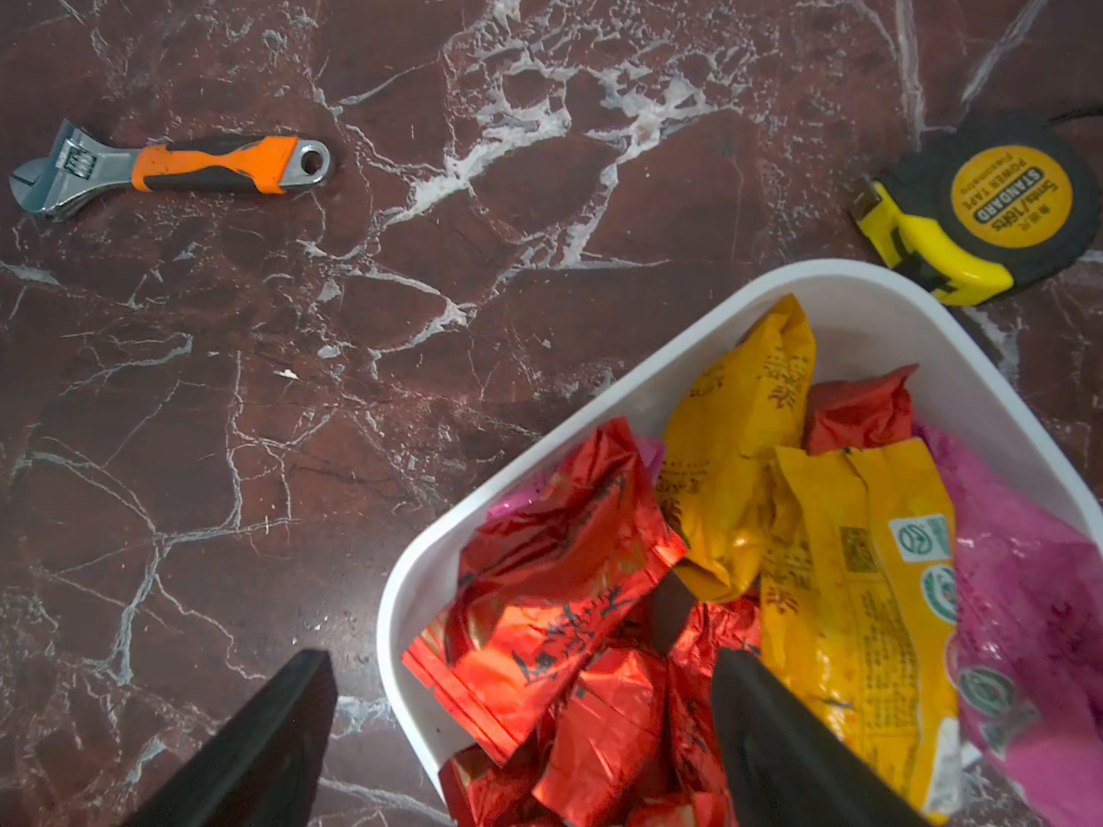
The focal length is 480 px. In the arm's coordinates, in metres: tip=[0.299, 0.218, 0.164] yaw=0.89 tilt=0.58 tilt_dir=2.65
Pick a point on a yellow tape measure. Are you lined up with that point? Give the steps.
Yellow tape measure: pixel (984, 203)
Spot straight below the gripper: (548, 575)
Error right in the picture ≈ 0.175 m
Error up in the picture ≈ 0.138 m
Picture right, in the arm's axes = (cos(yaw), sin(yaw)) = (cos(0.89), sin(0.89)) = (0.629, 0.777)
Picture up, in the arm's axes = (-sin(yaw), cos(yaw)) = (-0.777, 0.629)
Move = error right · picture right + error up · picture up = 0.175 · (0.629, 0.777) + 0.138 · (-0.777, 0.629) = (0.003, 0.223) m
Target = tip + move = (0.299, 0.218) + (0.003, 0.223) = (0.302, 0.441) m
Distance to move = √(0.003² + 0.223²) = 0.223 m
Lined up (within 0.02 m)? 0.223 ≥ 0.02, so no
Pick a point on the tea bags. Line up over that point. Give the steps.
Tea bags: pixel (588, 592)
Spot straight below the gripper: (548, 575)
Error right in the picture ≈ 0.014 m
Error up in the picture ≈ -0.006 m
Picture right, in the arm's axes = (cos(yaw), sin(yaw)) = (cos(0.89), sin(0.89)) = (0.629, 0.777)
Picture up, in the arm's axes = (-sin(yaw), cos(yaw)) = (-0.777, 0.629)
Move = error right · picture right + error up · picture up = 0.014 · (0.629, 0.777) + (-0.006) · (-0.777, 0.629) = (0.013, 0.007) m
Target = tip + move = (0.299, 0.218) + (0.013, 0.007) = (0.312, 0.225) m
Distance to move = √(0.013² + 0.007²) = 0.015 m
Already lined up (within 0.02 m)? 0.015 < 0.02, so yes
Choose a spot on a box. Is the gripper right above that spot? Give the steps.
Box: pixel (829, 274)
Spot straight below the gripper: (548, 575)
Error right in the picture ≈ 0.101 m
Error up in the picture ≈ 0.102 m
Picture right, in the arm's axes = (cos(yaw), sin(yaw)) = (cos(0.89), sin(0.89)) = (0.629, 0.777)
Picture up, in the arm's axes = (-sin(yaw), cos(yaw)) = (-0.777, 0.629)
Move = error right · picture right + error up · picture up = 0.101 · (0.629, 0.777) + 0.102 · (-0.777, 0.629) = (-0.016, 0.143) m
Target = tip + move = (0.299, 0.218) + (-0.016, 0.143) = (0.283, 0.361) m
Distance to move = √((-0.016)² + 0.143²) = 0.144 m
Lined up (within 0.02 m)? 0.144 ≥ 0.02, so no
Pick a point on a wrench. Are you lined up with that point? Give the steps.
Wrench: pixel (173, 166)
Spot straight below the gripper: (548, 575)
Error right in the picture ≈ -0.216 m
Error up in the picture ≈ 0.188 m
Picture right, in the arm's axes = (cos(yaw), sin(yaw)) = (cos(0.89), sin(0.89)) = (0.629, 0.777)
Picture up, in the arm's axes = (-sin(yaw), cos(yaw)) = (-0.777, 0.629)
Move = error right · picture right + error up · picture up = -0.216 · (0.629, 0.777) + 0.188 · (-0.777, 0.629) = (-0.282, -0.050) m
Target = tip + move = (0.299, 0.218) + (-0.282, -0.050) = (0.017, 0.168) m
Distance to move = √((-0.282)² + (-0.050)²) = 0.286 m
Lined up (within 0.02 m)? 0.286 ≥ 0.02, so no
